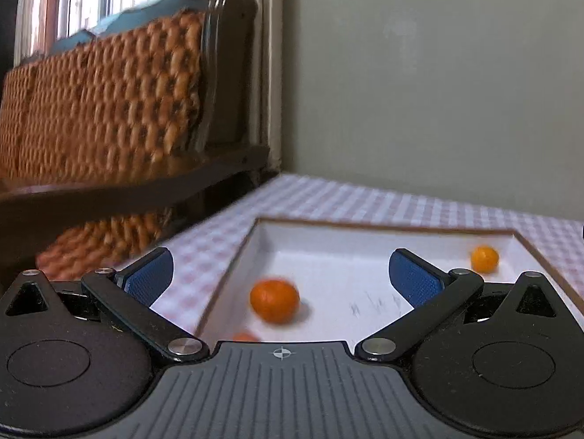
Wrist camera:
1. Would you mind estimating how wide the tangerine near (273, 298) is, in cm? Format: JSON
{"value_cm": 4.1}
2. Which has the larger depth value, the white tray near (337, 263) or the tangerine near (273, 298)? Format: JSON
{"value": "white tray"}
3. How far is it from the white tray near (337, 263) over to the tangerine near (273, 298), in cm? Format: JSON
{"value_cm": 12.5}
